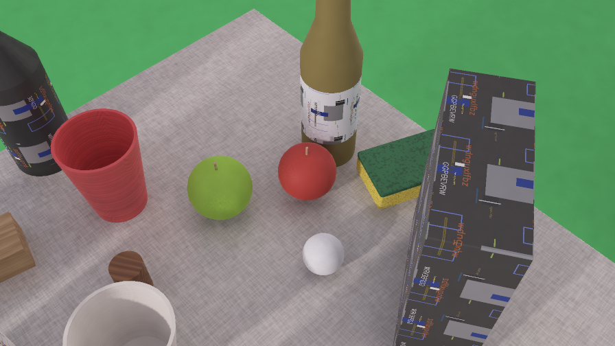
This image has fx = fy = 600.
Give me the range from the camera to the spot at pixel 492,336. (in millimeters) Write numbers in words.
Five hundred thirty-eight millimetres
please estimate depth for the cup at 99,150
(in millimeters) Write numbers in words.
Six hundred six millimetres
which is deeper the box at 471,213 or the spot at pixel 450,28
The spot at pixel 450,28
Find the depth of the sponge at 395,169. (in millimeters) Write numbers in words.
Six hundred eighteen millimetres
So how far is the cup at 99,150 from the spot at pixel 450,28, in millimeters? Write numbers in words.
One thousand eight hundred twenty-four millimetres
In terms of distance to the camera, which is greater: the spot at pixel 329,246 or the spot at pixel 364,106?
The spot at pixel 364,106
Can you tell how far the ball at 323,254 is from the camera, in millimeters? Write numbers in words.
Five hundred forty-eight millimetres
